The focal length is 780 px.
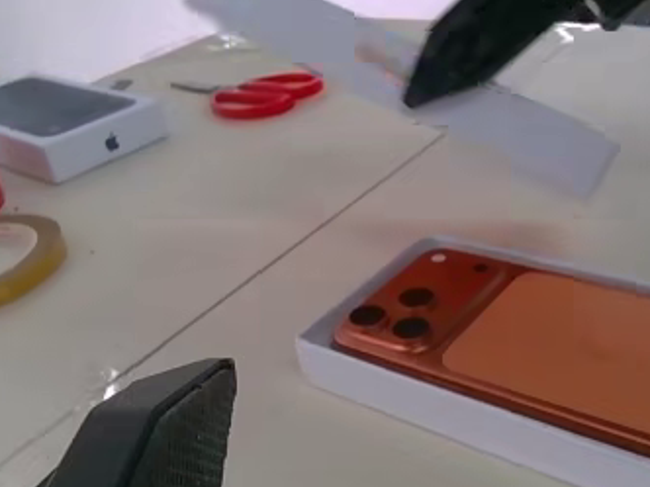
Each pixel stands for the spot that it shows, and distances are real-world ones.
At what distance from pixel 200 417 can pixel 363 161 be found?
0.40 m

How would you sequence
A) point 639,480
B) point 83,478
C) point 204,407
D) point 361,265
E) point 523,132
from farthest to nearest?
point 361,265 → point 523,132 → point 639,480 → point 204,407 → point 83,478

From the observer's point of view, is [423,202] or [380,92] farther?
[423,202]

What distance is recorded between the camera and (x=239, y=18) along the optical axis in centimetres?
30.9

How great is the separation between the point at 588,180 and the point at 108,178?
0.33 metres

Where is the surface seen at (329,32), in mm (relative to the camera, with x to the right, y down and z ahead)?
(2, -80, 302)

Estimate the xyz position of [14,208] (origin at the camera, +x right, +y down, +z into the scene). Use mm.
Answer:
(-193, -21, 502)

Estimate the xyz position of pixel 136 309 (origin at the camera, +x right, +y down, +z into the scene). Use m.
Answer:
(-0.087, 0.032, 0.366)

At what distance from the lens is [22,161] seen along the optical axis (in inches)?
21.38

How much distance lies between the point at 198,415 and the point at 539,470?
17.4 centimetres

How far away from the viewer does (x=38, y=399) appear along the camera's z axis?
31.4 cm

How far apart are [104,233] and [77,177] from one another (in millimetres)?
103

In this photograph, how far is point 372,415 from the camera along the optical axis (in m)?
0.27

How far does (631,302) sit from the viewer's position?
0.27 metres

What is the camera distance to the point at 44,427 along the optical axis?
29.8 cm

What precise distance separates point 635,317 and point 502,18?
11.4cm

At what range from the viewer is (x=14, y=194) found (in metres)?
0.52

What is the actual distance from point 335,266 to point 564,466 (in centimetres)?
17.1

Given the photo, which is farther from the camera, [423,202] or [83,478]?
[423,202]

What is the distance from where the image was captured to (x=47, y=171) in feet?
1.72

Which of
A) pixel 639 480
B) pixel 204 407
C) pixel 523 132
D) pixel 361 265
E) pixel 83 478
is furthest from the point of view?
pixel 361 265

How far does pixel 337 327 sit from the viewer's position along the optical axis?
0.30 meters

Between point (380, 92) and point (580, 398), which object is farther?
point (380, 92)
